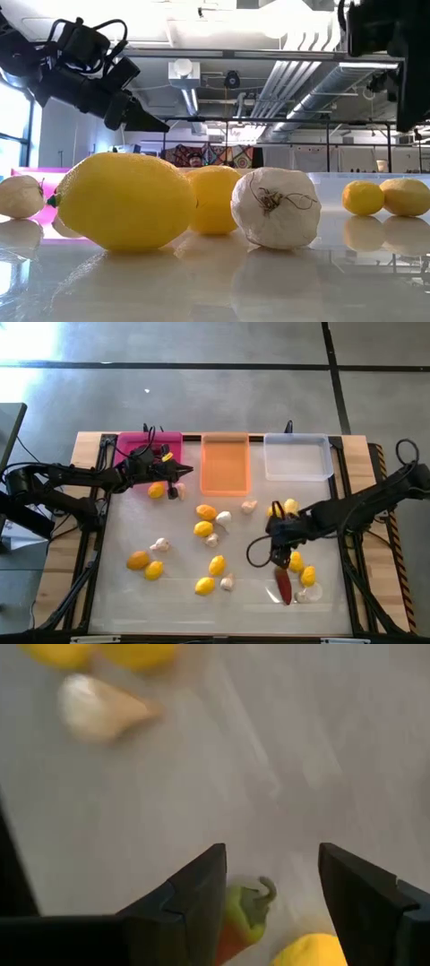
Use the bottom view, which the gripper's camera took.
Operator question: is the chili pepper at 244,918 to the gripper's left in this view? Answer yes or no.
yes
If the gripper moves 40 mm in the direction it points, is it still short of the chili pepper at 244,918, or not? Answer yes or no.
yes
